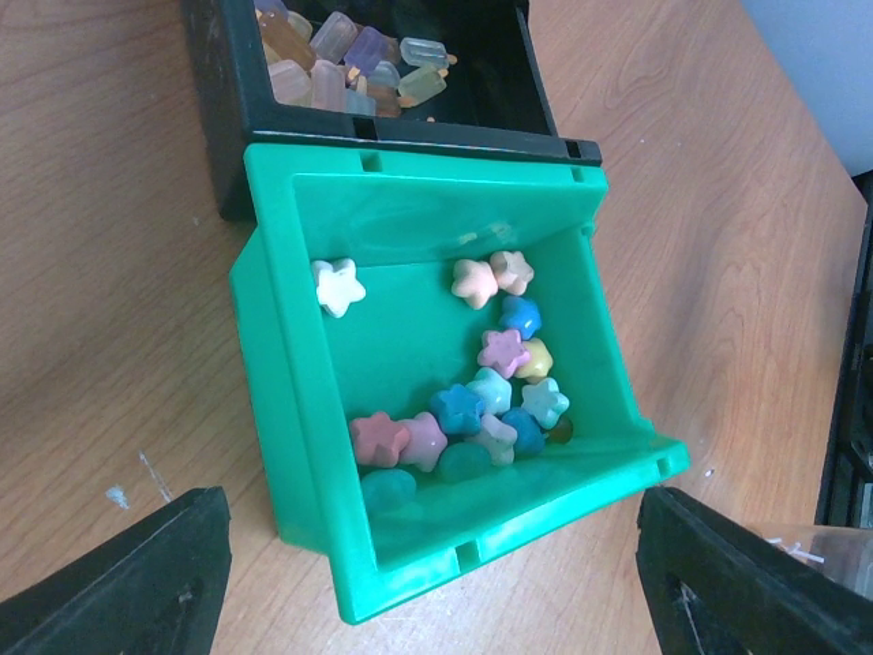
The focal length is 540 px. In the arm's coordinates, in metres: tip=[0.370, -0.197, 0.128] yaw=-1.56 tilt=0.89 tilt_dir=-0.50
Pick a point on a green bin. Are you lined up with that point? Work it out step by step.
Green bin: at (407, 214)
Where the gripper would land if it went straight down: (355, 517)
Error right in the image ≈ 0.025 m
Error up in the image ≈ 0.099 m
Image right, in the arm's axes = (cos(yaw), sin(yaw)) = (cos(-1.56), sin(-1.56)) = (0.011, -1.000)
Image up, in the arm's axes = (-sin(yaw), cos(yaw)) = (1.000, 0.011)
Move = error right × image right + error up × image up = 0.025 × (0.011, -1.000) + 0.099 × (1.000, 0.011) = (0.099, -0.024) m
Goal = tip + move = (0.370, -0.197) + (0.099, -0.024) = (0.469, -0.221) m
Length of the move = √(0.099² + (-0.024)²) = 0.102 m
Lined up (within 0.02 m)? 0.102 ≥ 0.02, so no
